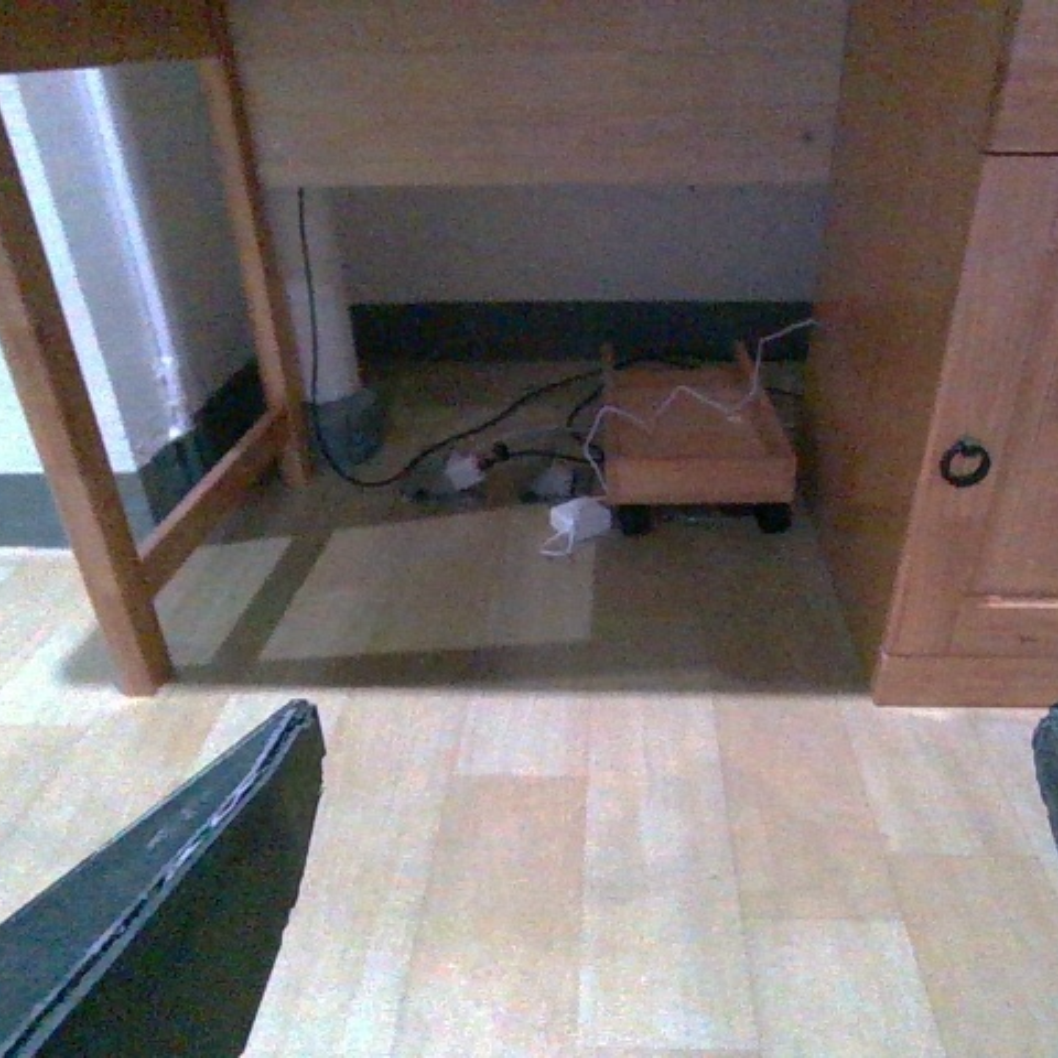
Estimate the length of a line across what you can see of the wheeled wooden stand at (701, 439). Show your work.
Real span ≈ 25.4 cm
Endpoints: (602, 441), (785, 438)
Span in pixels = √((785 − 602)² + (441 − 438)²) = 183 px
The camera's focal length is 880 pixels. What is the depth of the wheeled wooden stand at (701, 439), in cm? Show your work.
Distance from the camera = focal length × real span ÷ span in pixels = 880 × 25.4 ÷ 183 = 122.1 cm
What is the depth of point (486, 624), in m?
1.011
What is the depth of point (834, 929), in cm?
67.4
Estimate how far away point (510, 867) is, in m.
0.730
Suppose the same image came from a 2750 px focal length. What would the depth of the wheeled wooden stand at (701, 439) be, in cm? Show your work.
Distance from the camera = focal length × real span ÷ span in pixels = 2750 × 25.4 ÷ 183 = 381.7 cm
